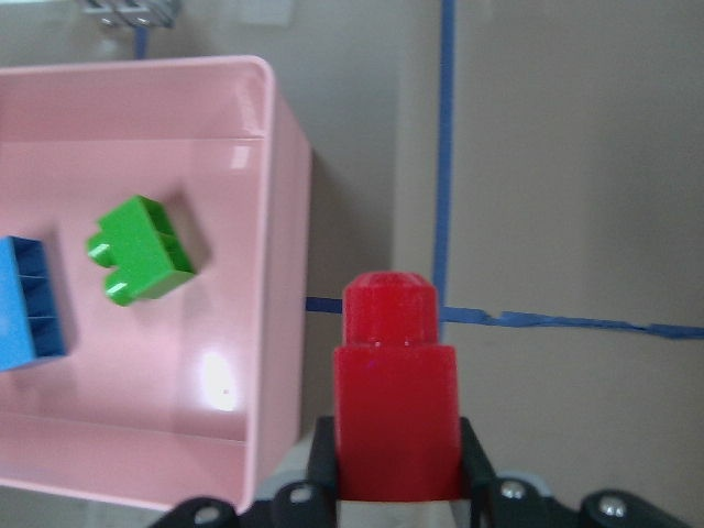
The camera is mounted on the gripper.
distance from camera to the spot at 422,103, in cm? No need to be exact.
36 cm
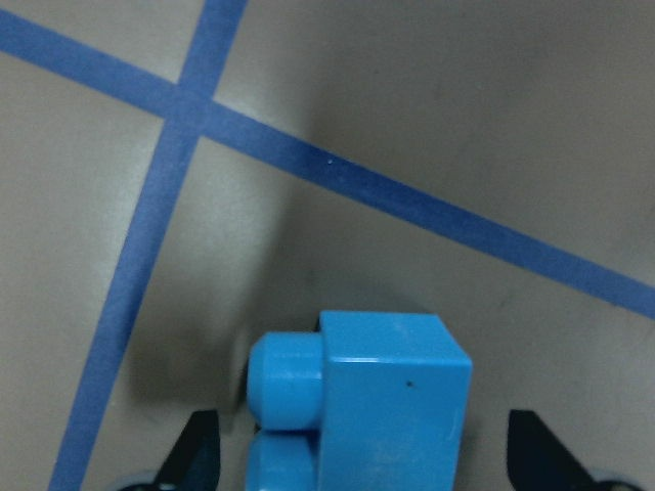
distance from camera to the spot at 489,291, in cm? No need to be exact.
15 cm
